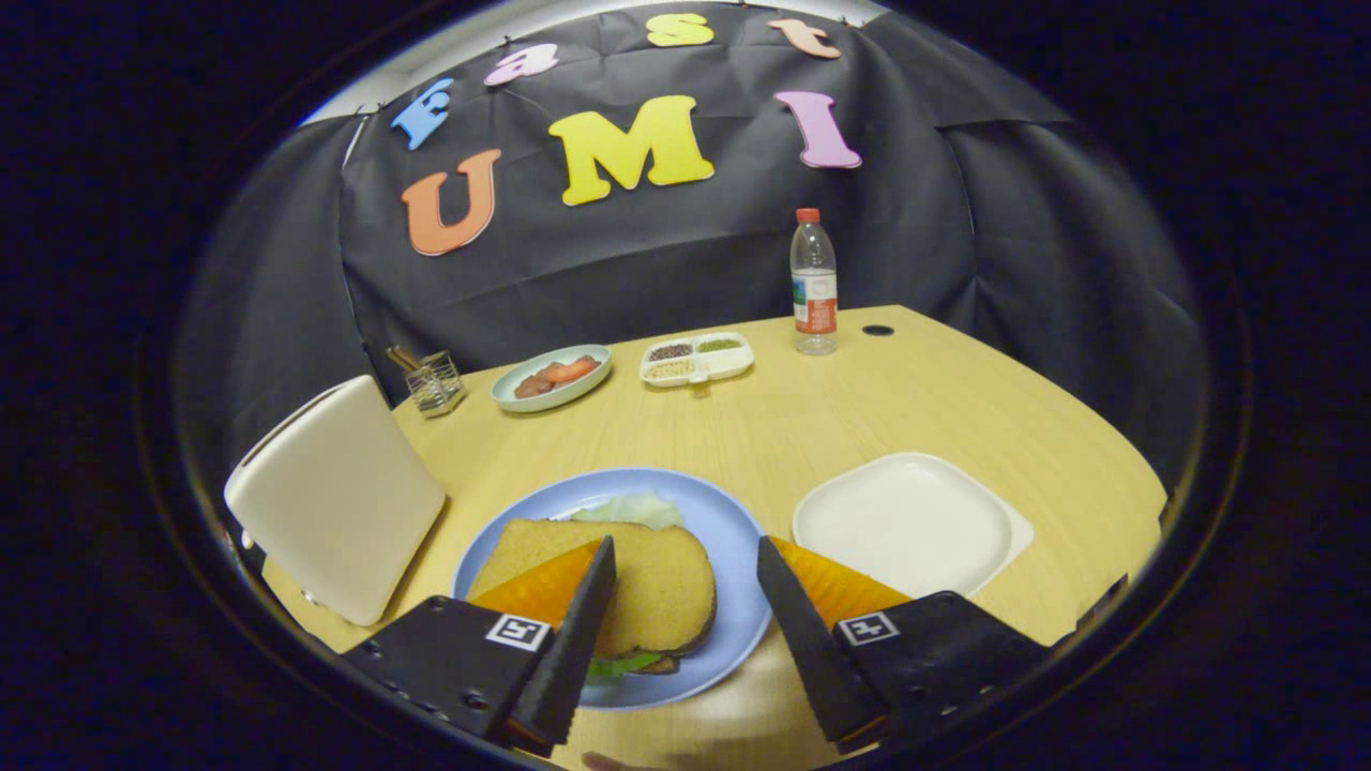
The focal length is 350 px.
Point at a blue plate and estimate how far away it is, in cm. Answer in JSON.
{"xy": [721, 523], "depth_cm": 19.9}
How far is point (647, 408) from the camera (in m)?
0.42
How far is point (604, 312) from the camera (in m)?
0.76
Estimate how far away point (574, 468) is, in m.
0.31
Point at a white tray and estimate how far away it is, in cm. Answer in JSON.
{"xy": [902, 517], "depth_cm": 18.7}
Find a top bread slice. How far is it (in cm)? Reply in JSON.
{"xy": [659, 617], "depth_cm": 11.4}
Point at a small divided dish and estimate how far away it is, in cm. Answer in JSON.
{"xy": [707, 357], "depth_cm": 50.0}
